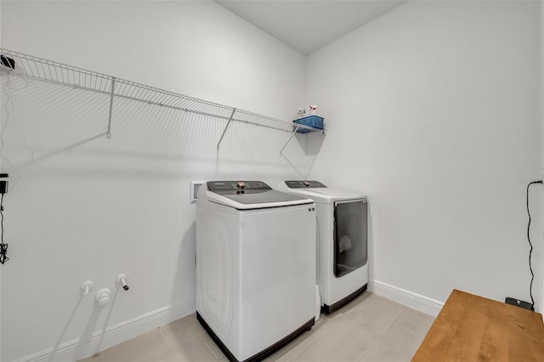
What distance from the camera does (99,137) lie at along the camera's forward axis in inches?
57.9

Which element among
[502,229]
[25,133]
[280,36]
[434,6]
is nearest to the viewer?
[25,133]

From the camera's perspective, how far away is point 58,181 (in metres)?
1.34

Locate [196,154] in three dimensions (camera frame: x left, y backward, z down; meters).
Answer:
(0.66, -1.91, -0.24)

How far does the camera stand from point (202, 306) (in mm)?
1679

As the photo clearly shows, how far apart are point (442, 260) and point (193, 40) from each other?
286cm

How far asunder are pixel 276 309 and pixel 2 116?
1.93m

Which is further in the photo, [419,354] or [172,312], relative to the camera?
[172,312]

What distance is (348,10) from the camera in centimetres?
215

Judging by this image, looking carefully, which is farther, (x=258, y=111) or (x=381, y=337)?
(x=258, y=111)

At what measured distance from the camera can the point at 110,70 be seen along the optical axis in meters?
1.52

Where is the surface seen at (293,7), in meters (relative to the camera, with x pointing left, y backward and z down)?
(-0.21, -2.12, -1.70)

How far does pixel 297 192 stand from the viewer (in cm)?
207

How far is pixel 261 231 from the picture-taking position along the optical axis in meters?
1.30

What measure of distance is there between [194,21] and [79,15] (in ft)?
2.73

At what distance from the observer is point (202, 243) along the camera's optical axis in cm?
167

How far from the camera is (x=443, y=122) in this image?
1809 mm

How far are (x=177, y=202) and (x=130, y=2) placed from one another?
153 cm

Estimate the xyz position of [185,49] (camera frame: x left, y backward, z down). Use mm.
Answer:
(747, -1872, -1136)

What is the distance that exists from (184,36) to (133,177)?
4.18ft

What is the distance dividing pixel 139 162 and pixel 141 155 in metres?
0.06

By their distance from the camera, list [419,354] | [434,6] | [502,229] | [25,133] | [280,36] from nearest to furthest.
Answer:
[419,354] → [25,133] → [502,229] → [434,6] → [280,36]

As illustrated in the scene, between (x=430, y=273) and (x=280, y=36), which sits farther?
(x=280, y=36)
